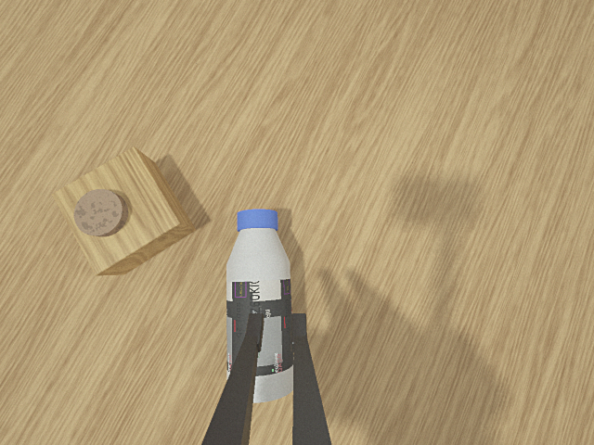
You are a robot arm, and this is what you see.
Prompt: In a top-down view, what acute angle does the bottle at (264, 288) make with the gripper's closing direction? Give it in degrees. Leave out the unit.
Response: 87

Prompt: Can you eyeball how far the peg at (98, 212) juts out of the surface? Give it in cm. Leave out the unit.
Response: 0.7

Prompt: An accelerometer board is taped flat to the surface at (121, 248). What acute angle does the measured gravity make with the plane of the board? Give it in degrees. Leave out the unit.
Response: 90

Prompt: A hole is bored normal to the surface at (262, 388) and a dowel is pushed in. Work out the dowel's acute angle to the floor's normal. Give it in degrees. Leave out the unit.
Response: 9

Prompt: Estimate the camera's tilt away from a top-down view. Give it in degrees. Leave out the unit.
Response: 9

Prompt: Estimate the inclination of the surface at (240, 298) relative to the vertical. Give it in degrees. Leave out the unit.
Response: 65

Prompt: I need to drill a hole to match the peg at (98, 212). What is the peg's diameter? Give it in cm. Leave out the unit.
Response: 3.3

